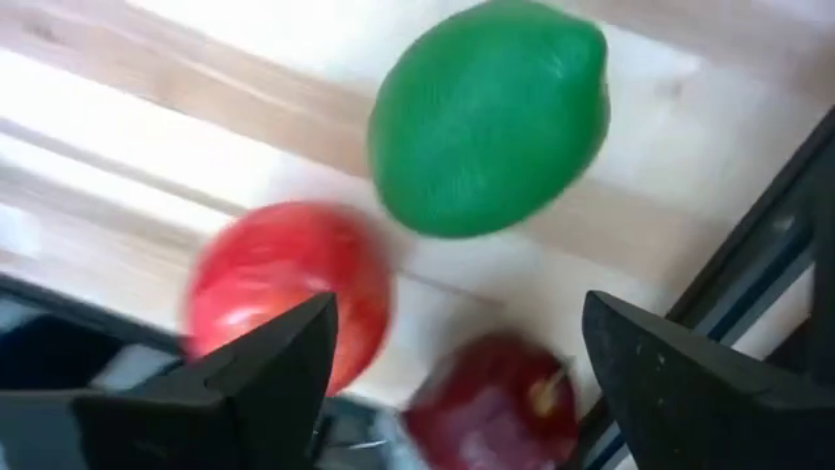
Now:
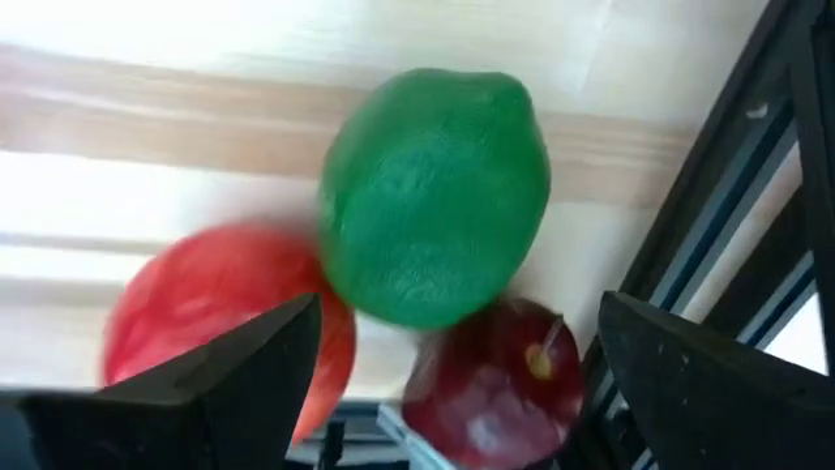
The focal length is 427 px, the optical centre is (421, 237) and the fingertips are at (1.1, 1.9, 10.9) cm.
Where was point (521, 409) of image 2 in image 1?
[516, 434]
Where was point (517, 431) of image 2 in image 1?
[508, 453]
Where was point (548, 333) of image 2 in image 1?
[552, 376]
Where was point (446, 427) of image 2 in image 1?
[444, 436]
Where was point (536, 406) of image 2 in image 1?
[530, 436]
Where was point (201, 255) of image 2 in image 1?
[273, 223]
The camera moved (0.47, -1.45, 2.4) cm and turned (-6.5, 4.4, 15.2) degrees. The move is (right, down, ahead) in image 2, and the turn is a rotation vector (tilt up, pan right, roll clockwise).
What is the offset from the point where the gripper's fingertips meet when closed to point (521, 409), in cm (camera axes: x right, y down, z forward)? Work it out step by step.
Match in image 1: (516, 434)
Lens distortion: small
Without the rotation = (516, 434) rotated by (6.5, -4.4, -15.2) degrees = (518, 350)
Parallax in y = 350 - 409 = -59 px
Pixels from centre = 350 - 237 = 113 px
Depth = (focal length × move down - pixels from centre × move ahead) / parallax = (427 × (-1.45) - 113 × 2.4) / (-59) = (-619.15 - 271.2) / (-59) = -890.35 / (-59) = 15.1 cm
Right of the camera = (x - centre x) × depth / focal length = (521 - 421) × 15.1 / 427 = 3.5 cm
Down from the camera = (y - centre y) × depth / focal length = (409 - 237) × 15.1 / 427 = 6.1 cm
From the fingertips = (right, down, depth) - fingertips = (3.5, 6.1, 15.1) - (1.1, 1.9, 10.9) = (2.4, 4.2, 4.2) cm
Between the fingers? no
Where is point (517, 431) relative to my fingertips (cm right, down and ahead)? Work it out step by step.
Match in image 1: (508, 453)
Lens distortion: small
Without the rotation = (508, 453) rotated by (6.5, -4.4, -15.2) degrees = (515, 369)
Parallax in y = 369 - 431 = -62 px
Pixels from centre = 369 - 237 = 132 px
Depth = (focal length × move down - pixels from centre × move ahead) / parallax = (427 × (-1.45) - 132 × 2.4) / (-62) = (-619.15 - 316.8) / (-62) = -935.95 / (-62) = 15.1 cm
Right of the camera = (x - centre x) × depth / focal length = (517 - 421) × 15.1 / 427 = 3.4 cm
Down from the camera = (y - centre y) × depth / focal length = (431 - 237) × 15.1 / 427 = 6.9 cm
From the fingertips = (right, down, depth) - fingertips = (3.4, 6.9, 15.1) - (1.1, 1.9, 10.9) = (2.3, 5.0, 4.2) cm
Between the fingers? no
